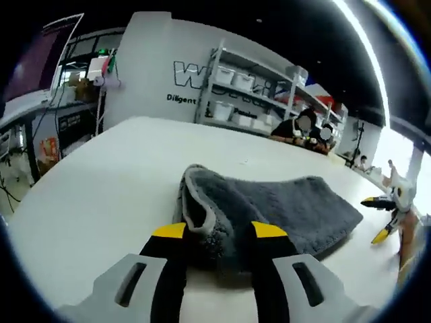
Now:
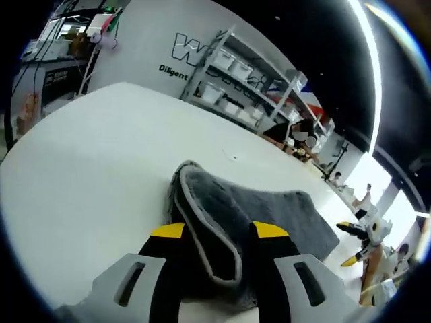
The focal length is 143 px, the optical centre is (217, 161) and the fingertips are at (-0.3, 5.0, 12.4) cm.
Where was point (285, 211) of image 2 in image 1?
[295, 196]
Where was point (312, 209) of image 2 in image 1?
[328, 190]
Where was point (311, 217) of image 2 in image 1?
[326, 197]
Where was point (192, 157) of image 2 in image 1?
[199, 162]
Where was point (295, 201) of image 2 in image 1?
[306, 186]
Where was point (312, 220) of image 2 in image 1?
[328, 200]
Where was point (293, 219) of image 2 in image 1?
[304, 202]
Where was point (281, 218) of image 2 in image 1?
[288, 202]
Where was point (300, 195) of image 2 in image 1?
[312, 180]
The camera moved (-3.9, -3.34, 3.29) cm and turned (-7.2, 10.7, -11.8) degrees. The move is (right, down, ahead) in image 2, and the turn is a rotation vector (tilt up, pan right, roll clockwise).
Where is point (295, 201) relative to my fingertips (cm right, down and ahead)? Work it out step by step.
Same point in image 1: (306, 186)
Lens distortion: noticeable, but triangulation still works here
With the camera's turn undone = (306, 186) rotated by (7.2, -10.7, 11.8) degrees = (267, 180)
Shift in x = 267 - 295 = -28 px
Pixels from centre = 267 - 217 = 50 px
Depth = (focal length * move right - pixels from centre * move ahead) / shift = (143 * (-3.9) - 50 * 3.29) / (-28) = (-557.7 - 164.5) / (-28) = -722.2 / (-28) = 25.8 cm
Right of the camera ~ 16.1 cm
Down from the camera ~ 8.3 cm
Offset = (right, down, depth) - fingertips = (16.1, 8.3, 25.8) - (-0.3, 5.0, 12.4) = (16.4, 3.3, 13.4) cm
Is that point where the fingertips would close? no
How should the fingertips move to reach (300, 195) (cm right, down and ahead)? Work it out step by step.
Same point in image 1: (312, 180)
Lens distortion: noticeable, but triangulation still works here
With the camera's turn undone = (312, 180) rotated by (7.2, -10.7, 11.8) degrees = (273, 175)
Shift in x = 273 - 300 = -27 px
Pixels from centre = 273 - 217 = 56 px
Depth = (focal length * move right - pixels from centre * move ahead) / shift = (143 * (-3.9) - 56 * 3.29) / (-27) = (-557.7 - 184.24) / (-27) = -741.94 / (-27) = 27.5 cm
Right of the camera ~ 18.5 cm
Down from the camera ~ 7.6 cm
Offset = (right, down, depth) - fingertips = (18.5, 7.6, 27.5) - (-0.3, 5.0, 12.4) = (18.8, 2.6, 15.1) cm
Is that point where the fingertips would close? no
